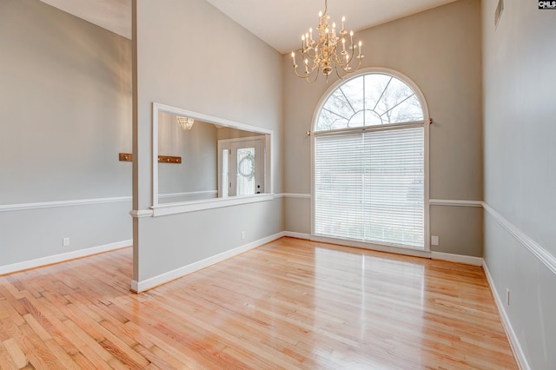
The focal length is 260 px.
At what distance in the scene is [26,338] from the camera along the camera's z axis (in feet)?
6.77

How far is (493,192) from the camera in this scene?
9.30 feet

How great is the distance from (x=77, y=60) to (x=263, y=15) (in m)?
3.01

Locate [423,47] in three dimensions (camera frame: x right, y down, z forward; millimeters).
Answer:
(2231, -2111, 3953)

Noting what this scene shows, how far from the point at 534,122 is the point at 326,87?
3660 millimetres

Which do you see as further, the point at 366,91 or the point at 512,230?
the point at 366,91

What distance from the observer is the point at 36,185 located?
3658 mm

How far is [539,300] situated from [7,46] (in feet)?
19.4

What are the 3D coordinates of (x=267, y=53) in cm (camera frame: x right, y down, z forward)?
(-21, -254, 498)

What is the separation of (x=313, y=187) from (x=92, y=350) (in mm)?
3927

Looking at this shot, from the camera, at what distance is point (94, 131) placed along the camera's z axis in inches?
167

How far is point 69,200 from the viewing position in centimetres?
398

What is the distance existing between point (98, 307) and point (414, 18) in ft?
18.6

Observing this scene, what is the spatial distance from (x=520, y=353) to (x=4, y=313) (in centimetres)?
427

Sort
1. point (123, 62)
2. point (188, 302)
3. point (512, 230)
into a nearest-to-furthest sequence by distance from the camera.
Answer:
point (512, 230)
point (188, 302)
point (123, 62)

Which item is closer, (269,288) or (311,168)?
(269,288)

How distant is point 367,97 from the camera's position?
445 centimetres

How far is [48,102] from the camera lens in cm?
374

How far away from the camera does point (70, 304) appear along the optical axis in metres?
2.62

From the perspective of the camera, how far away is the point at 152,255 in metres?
3.04

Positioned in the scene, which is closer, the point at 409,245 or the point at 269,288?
the point at 269,288

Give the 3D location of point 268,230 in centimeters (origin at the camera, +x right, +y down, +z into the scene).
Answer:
(-20, 89, 504)

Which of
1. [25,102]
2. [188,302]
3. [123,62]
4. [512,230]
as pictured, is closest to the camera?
[512,230]
